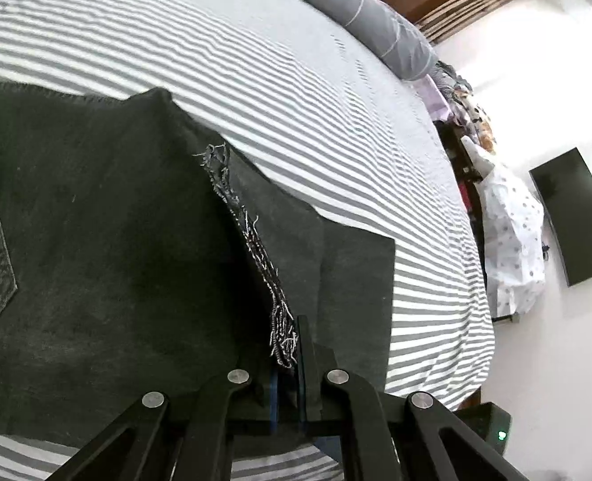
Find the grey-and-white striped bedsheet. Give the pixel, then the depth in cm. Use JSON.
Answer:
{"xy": [284, 74], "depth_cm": 34.2}

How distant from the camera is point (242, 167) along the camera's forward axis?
0.228 metres

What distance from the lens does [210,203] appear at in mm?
195

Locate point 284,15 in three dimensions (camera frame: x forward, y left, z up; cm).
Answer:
(45.9, 1.9, 50.3)

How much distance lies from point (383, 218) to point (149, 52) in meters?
0.356

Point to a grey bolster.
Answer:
(351, 16)

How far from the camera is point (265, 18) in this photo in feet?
1.295

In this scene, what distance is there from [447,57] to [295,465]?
380.9cm

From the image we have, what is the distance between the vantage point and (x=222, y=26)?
0.979ft

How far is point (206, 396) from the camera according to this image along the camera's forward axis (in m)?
0.065

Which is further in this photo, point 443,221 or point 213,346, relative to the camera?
point 443,221

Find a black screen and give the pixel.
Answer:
(574, 217)

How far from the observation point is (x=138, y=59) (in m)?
0.193

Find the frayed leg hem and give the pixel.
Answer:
(280, 328)

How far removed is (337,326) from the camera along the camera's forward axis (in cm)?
24.3

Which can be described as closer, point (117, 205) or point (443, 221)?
point (117, 205)

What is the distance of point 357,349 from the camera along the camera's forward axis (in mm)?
250

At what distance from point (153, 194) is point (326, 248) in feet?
0.545

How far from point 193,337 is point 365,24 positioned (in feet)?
3.469

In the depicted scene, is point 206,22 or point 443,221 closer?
point 206,22

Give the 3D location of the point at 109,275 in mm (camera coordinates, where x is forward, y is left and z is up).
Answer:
(134, 110, -20)
